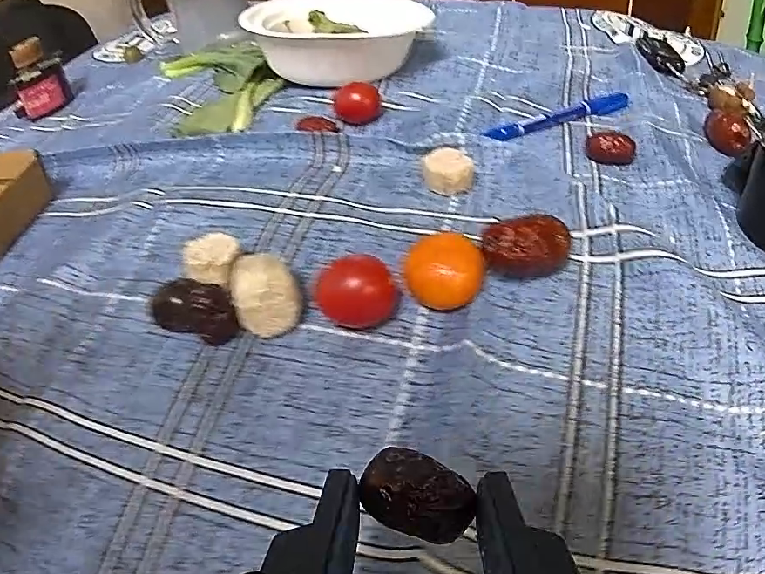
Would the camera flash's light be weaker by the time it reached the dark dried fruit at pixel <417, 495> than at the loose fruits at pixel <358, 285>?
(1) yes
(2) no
2
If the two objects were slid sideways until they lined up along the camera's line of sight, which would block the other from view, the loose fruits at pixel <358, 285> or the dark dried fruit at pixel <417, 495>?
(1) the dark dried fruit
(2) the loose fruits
1
